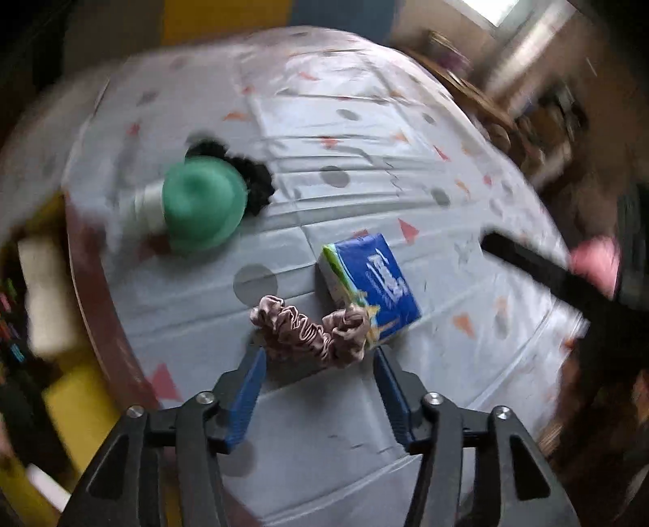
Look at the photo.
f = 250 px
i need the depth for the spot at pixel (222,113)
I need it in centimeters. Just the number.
23.0
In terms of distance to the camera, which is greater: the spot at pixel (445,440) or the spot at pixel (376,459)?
spot at pixel (376,459)
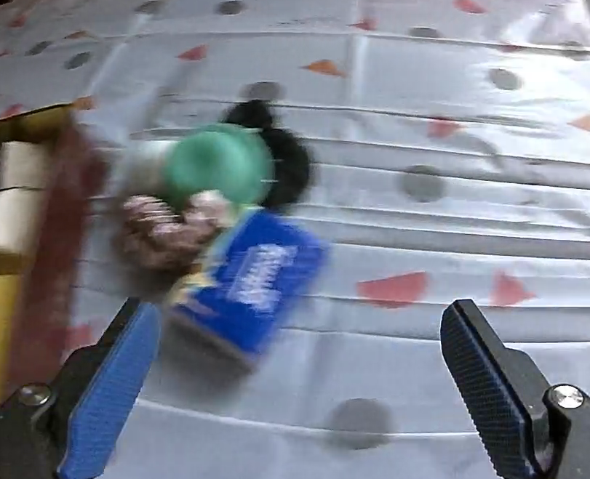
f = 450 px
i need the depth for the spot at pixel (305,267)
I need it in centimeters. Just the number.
22.4
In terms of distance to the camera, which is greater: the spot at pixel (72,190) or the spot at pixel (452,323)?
spot at pixel (72,190)
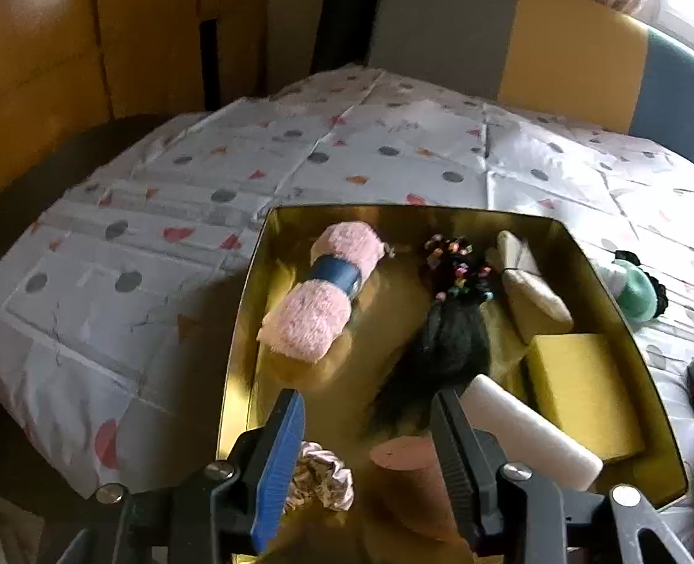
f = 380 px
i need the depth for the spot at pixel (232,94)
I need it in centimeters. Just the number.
118.0
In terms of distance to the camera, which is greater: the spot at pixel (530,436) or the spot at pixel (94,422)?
spot at pixel (94,422)
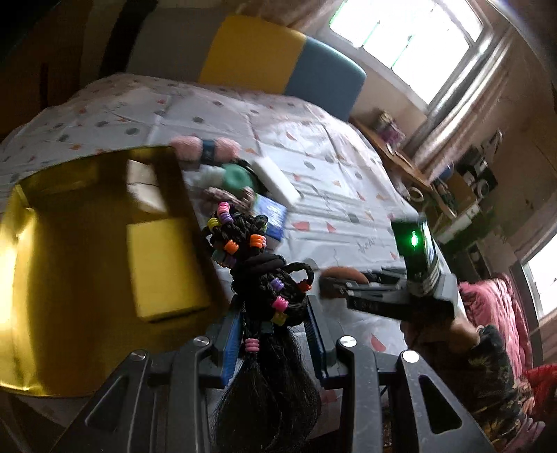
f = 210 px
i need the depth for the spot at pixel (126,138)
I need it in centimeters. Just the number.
30.5
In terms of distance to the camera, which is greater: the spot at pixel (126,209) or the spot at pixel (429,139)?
spot at pixel (429,139)
